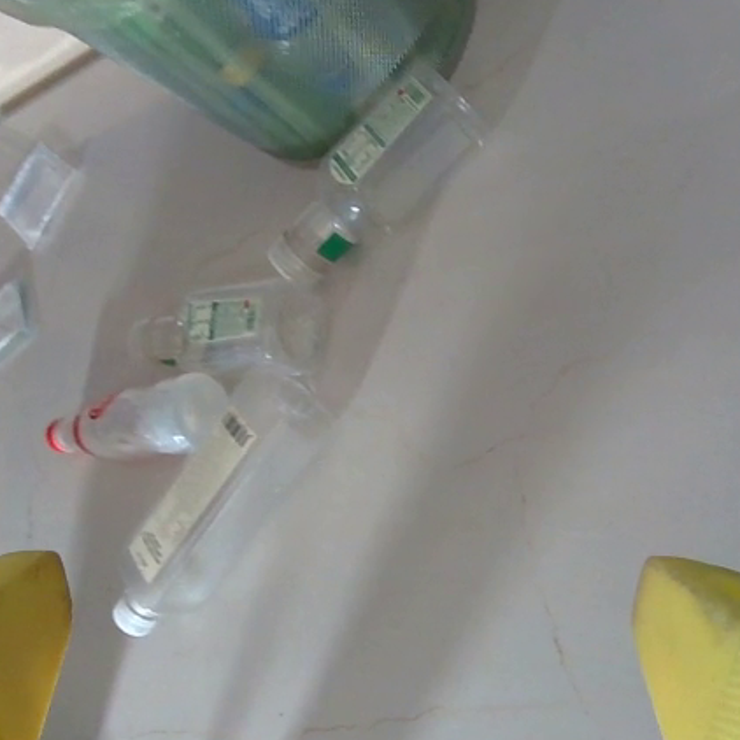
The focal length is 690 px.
Operator: Looking from the camera, where would a wedge on the red-capped bottle at (144,421) stop it from drifting sideways into the small green-labelled bottle at (328,242), left or right? Answer in JSON.
Robot: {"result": "right"}
Operator: Printing this photo line by line beginning at the top, would the small green-labelled bottle at (328,242) start printing earlier than the red-capped bottle at (144,421)? Answer in JSON.
Robot: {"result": "yes"}
Operator: In a photo editor, should I drag the small green-labelled bottle at (328,242) right or left to bring it horizontally closer to the red-capped bottle at (144,421)? Answer in JSON.
Robot: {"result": "left"}
Operator: Does a band rising from the image's bottom edge touch the small green-labelled bottle at (328,242) before it touches the red-capped bottle at (144,421)? Answer in JSON.
Robot: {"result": "no"}
